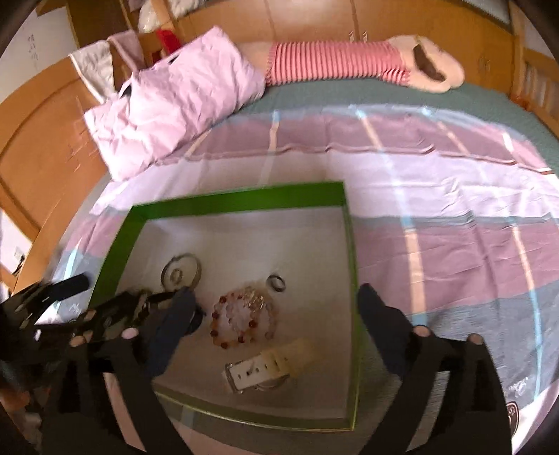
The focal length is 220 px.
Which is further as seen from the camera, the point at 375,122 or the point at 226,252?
the point at 375,122

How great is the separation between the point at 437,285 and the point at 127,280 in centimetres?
36.6

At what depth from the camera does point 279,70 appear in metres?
0.64

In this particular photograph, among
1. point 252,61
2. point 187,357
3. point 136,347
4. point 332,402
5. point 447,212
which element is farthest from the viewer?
point 252,61

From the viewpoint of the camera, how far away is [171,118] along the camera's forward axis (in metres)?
0.44

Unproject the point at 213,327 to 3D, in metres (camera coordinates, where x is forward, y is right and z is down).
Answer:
(0.200, -0.067, 0.103)

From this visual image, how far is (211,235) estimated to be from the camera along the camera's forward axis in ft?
0.90

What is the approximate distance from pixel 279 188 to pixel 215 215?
0.09 m

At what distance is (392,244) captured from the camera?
0.22m

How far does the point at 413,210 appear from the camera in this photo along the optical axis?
0.787ft

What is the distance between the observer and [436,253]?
0.20m

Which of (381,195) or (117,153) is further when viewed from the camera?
(117,153)

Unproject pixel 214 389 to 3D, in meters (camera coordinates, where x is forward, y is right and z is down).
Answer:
(0.158, -0.061, 0.152)

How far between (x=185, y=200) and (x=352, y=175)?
22.9 cm

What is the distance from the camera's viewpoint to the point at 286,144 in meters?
0.39

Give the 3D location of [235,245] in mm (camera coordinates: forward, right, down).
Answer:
(261, -53, 22)

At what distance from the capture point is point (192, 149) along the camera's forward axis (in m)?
0.46

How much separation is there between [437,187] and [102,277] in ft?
1.51

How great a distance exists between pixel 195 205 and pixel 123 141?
0.41 metres

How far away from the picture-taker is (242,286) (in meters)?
0.23

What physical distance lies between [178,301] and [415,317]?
0.650 feet

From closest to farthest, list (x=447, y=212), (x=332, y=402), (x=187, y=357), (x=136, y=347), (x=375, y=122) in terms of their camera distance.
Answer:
(x=136, y=347) < (x=332, y=402) < (x=187, y=357) < (x=447, y=212) < (x=375, y=122)

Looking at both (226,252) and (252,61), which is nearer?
(226,252)
